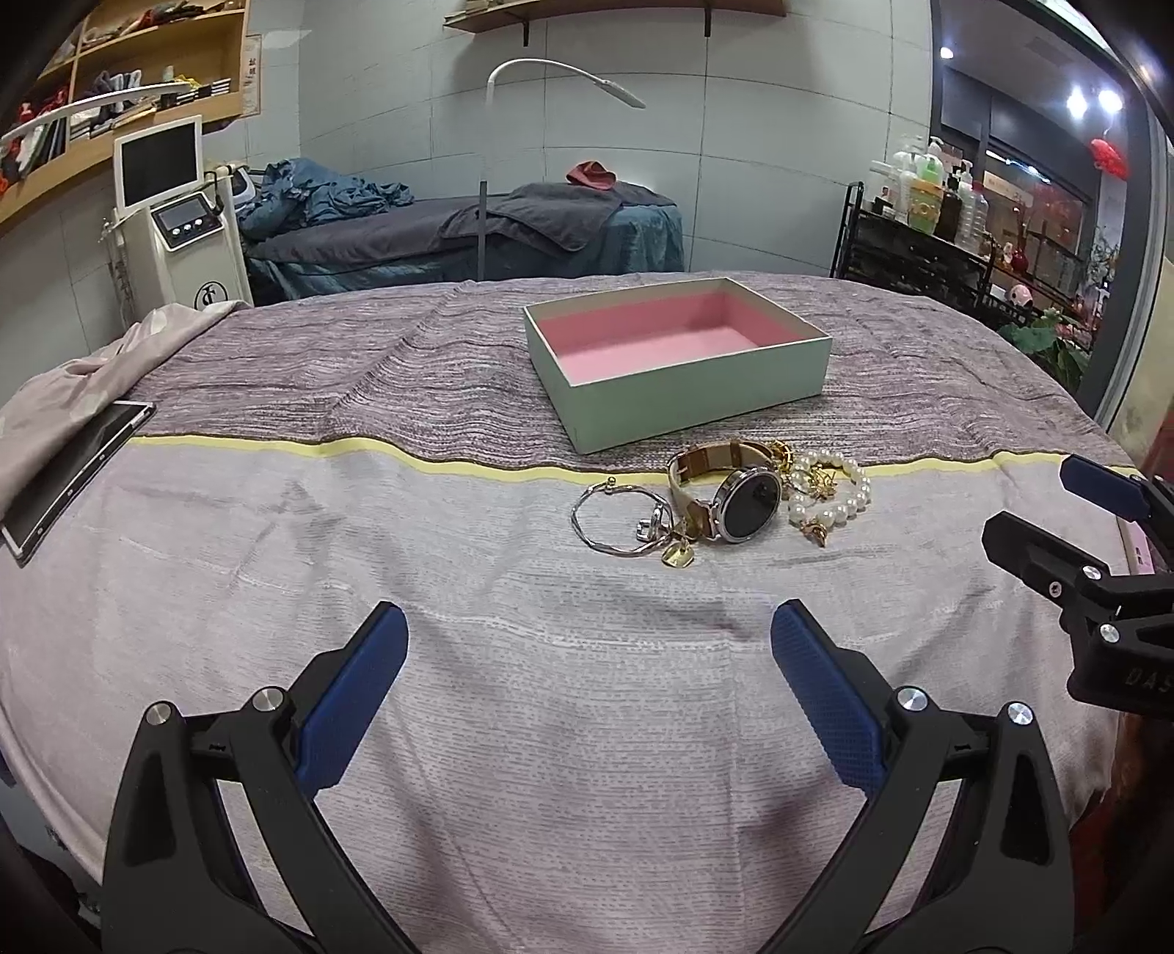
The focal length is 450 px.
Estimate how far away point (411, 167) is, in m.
1.604
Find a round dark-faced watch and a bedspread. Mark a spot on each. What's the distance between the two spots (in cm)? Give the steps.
Round dark-faced watch: pixel (748, 498), depth ≈ 20.3 cm
Bedspread: pixel (588, 759), depth ≈ 13.3 cm
Offset across the image ≈ 11.5 cm
Depth offset = 20.3 - 13.3 = 7.0 cm
Straight-line distance = √(offset across the image² + depth offset²) = √(11.5² + 7.0²) = 13.5 cm
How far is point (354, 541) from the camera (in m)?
0.202
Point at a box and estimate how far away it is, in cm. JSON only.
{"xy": [715, 332], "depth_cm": 40.1}
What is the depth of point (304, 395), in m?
0.324
